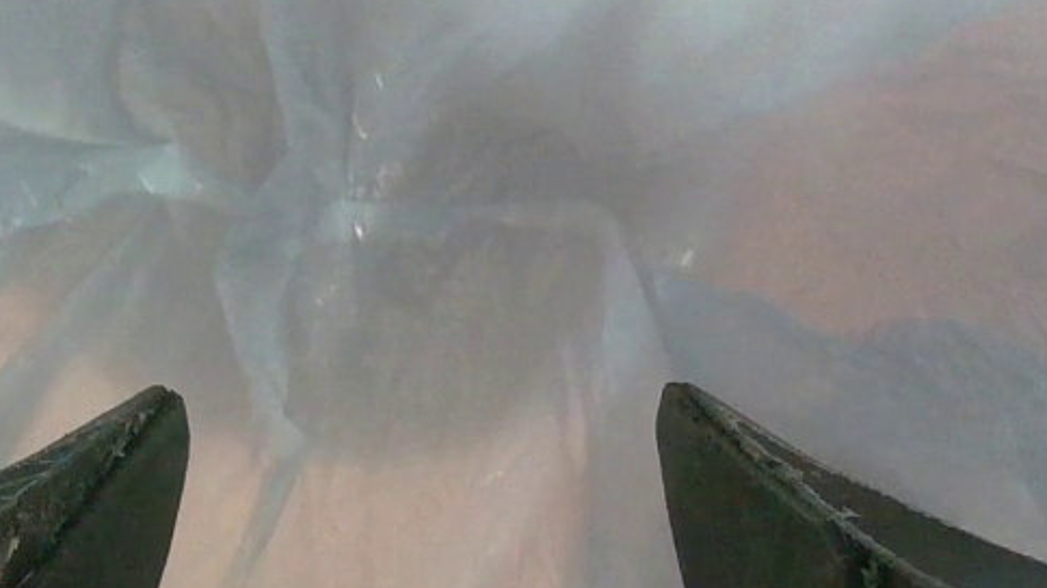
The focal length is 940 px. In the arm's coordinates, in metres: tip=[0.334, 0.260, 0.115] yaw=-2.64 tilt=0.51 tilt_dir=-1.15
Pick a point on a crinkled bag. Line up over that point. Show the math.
Crinkled bag: at (392, 70)
Where the gripper would land: (410, 215)
Offset right in the image ≈ -0.004 m
Offset up in the image ≈ 0.038 m
Image right, in the arm's axes = (cos(yaw), sin(yaw)) = (cos(-2.64), sin(-2.64)) = (-0.877, -0.481)
Image up, in the arm's axes = (-sin(yaw), cos(yaw)) = (0.481, -0.877)
Move = offset right × image right + offset up × image up = -0.004 × (-0.877, -0.481) + 0.038 × (0.481, -0.877) = (0.022, -0.031) m
Goal = tip + move = (0.334, 0.260) + (0.022, -0.031) = (0.356, 0.229) m
Distance to move = √(0.022² + (-0.031)²) = 0.038 m
Already lined up (within 0.02 m)? 0.038 ≥ 0.02, so no
